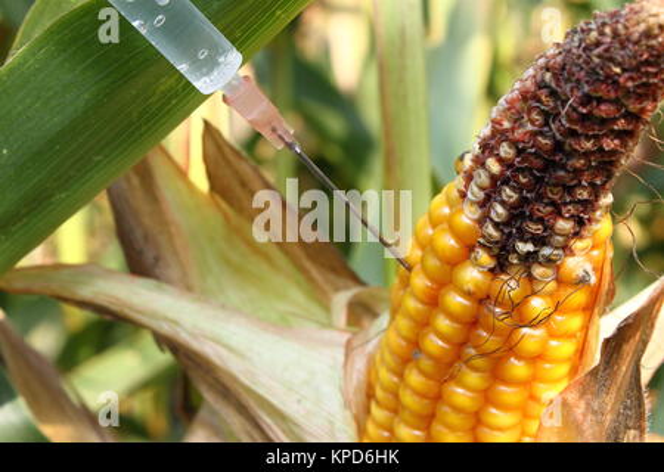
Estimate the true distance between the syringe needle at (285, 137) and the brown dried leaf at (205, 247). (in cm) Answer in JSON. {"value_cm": 7.0}
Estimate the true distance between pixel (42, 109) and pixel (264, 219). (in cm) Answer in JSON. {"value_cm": 8.7}
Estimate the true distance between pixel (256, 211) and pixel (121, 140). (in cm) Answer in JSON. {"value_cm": 6.7}
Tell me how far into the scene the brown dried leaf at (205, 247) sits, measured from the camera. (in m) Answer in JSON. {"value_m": 0.342}
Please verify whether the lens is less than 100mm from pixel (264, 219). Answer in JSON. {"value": false}
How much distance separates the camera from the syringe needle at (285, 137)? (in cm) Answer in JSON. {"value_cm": 27.9}
